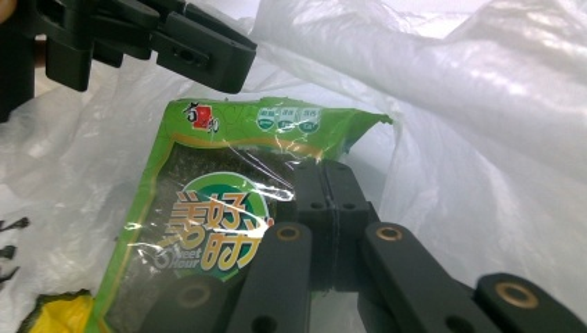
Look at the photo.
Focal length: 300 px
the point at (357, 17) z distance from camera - 21.3 centimetres
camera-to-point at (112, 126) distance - 23.2 centimetres
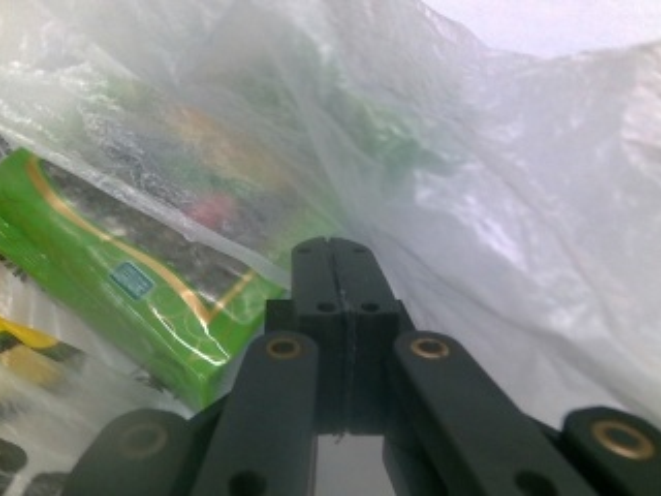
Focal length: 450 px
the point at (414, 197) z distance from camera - 15.9 centimetres
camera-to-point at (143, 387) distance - 10.6 centimetres
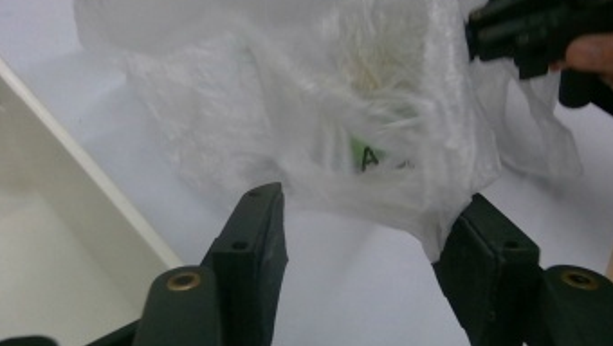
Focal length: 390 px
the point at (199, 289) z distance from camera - 6.7 centimetres
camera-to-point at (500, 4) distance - 24.4 centimetres
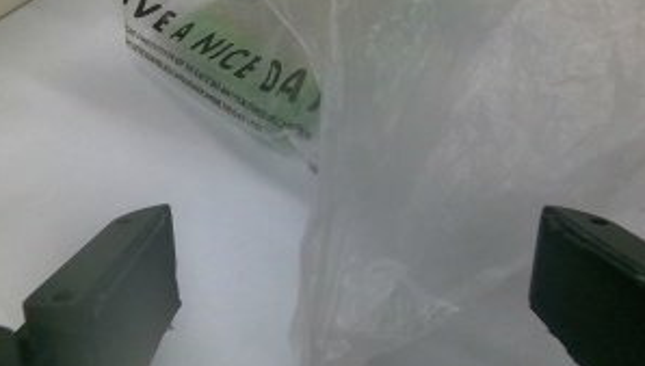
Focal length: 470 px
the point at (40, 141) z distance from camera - 24.6 centimetres
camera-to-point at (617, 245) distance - 7.9 centimetres
